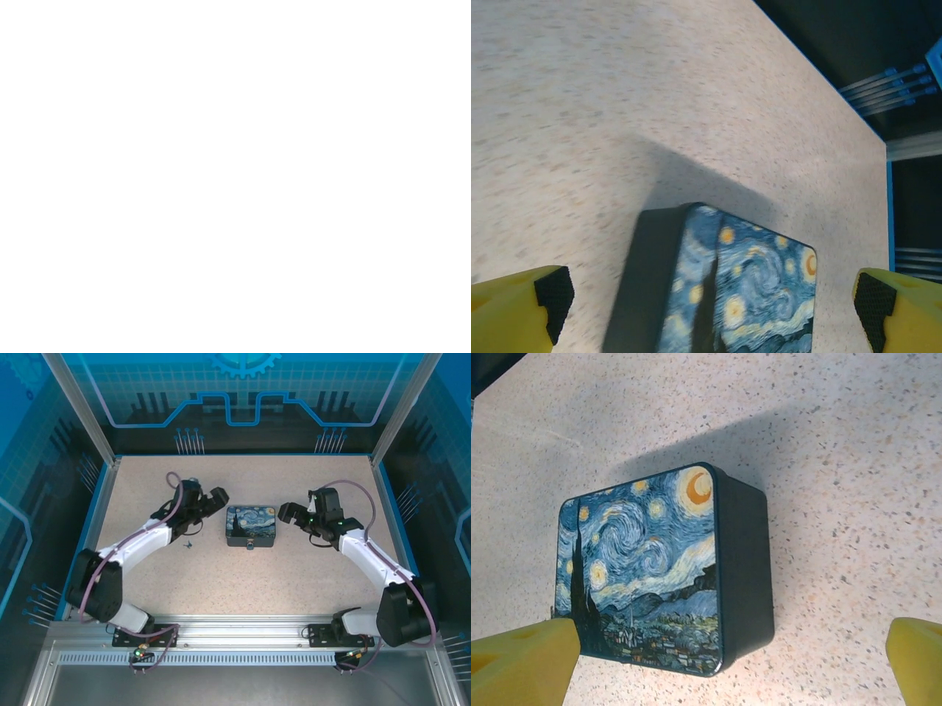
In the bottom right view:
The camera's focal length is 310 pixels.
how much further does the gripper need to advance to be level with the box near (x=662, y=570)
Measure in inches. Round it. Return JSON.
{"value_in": 4}
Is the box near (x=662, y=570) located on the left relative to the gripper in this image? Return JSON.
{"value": true}
